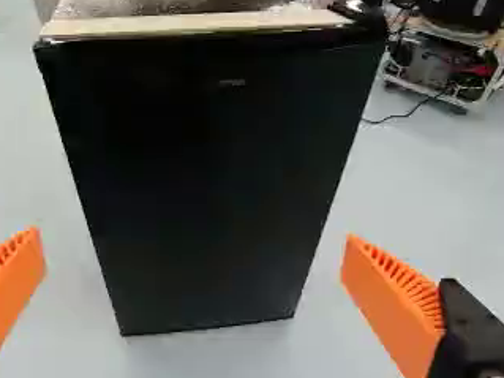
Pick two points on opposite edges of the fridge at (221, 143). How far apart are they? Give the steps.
Physical size ≈ 46.3 cm
Opposite edges: (65, 148), (352, 140)
Size in the image = √((352 - 65)² + (148 - 140)²) = 287 px
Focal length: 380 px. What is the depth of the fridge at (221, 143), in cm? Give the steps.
Distance = focal length · physical size / size in the image = 380 · 46.3 / 287 = 61.3 cm
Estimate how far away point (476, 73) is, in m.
1.635
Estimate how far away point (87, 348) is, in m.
0.980
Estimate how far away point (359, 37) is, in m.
0.514
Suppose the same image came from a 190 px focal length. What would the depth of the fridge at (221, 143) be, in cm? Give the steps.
Distance = focal length · physical size / size in the image = 190 · 46.3 / 287 = 30.7 cm
